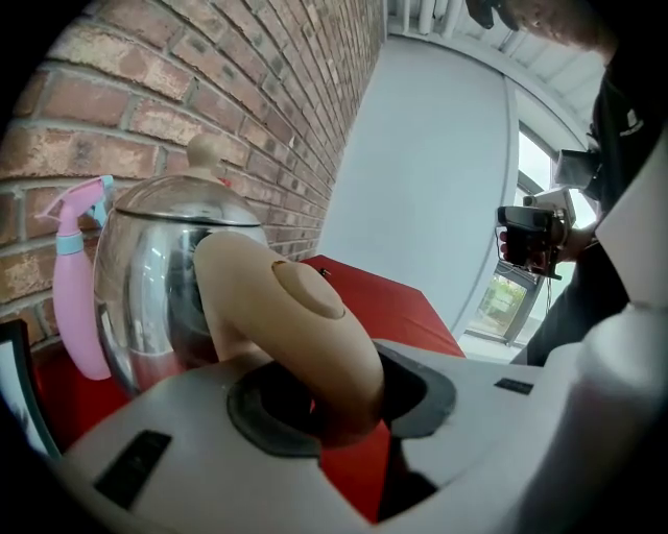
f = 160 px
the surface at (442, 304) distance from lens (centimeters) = 87.0
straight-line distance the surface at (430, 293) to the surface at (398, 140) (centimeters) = 94.1
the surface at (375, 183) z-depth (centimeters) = 82.4
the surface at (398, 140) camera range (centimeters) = 74.4
